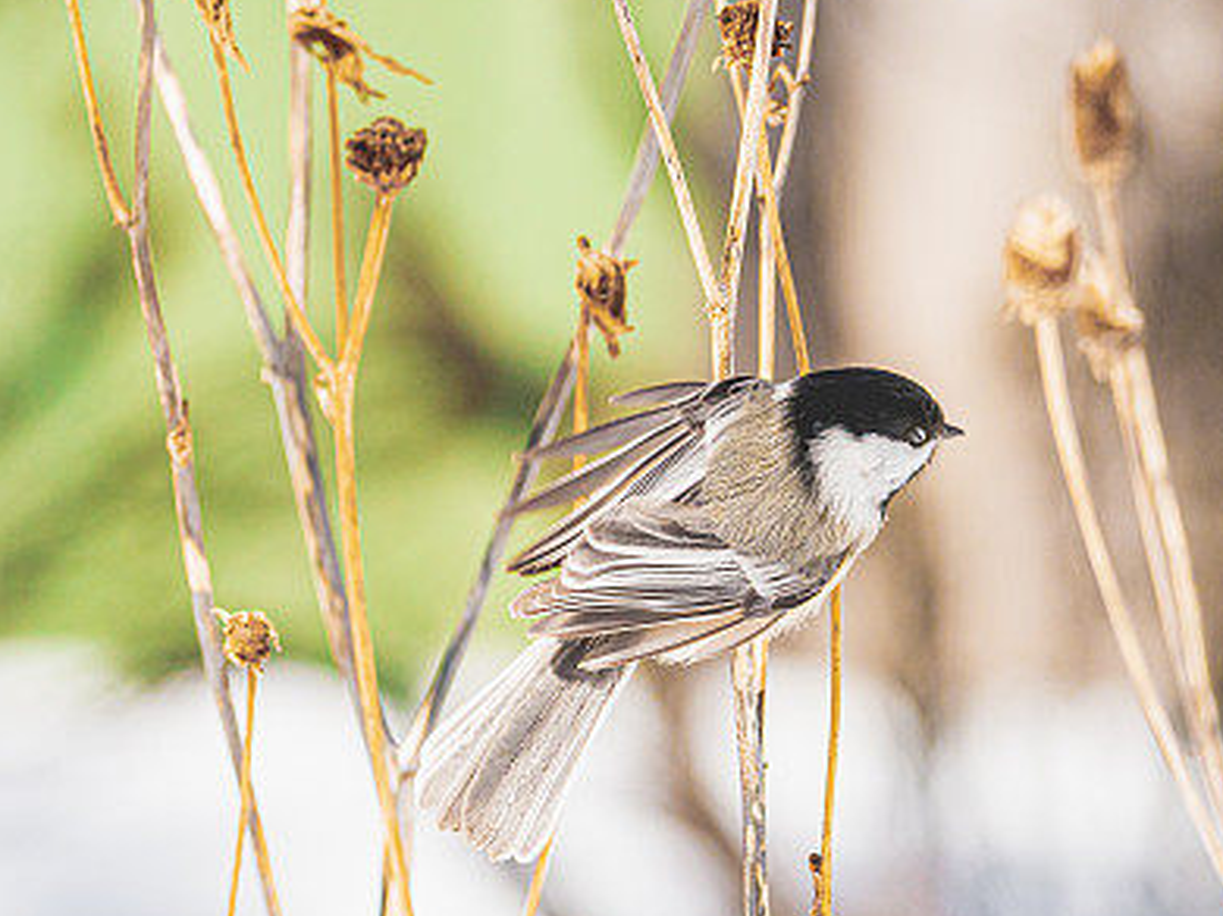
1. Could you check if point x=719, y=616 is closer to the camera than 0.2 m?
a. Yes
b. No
b
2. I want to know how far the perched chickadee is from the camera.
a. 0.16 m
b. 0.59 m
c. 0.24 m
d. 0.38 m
d
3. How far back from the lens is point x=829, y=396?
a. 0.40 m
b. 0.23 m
a
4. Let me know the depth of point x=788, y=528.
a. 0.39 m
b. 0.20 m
a
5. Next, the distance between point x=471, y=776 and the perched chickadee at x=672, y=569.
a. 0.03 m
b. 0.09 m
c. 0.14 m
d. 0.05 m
d
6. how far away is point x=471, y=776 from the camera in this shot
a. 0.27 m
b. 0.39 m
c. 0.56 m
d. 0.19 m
b
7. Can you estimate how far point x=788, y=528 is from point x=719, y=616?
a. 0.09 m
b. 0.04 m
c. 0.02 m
c
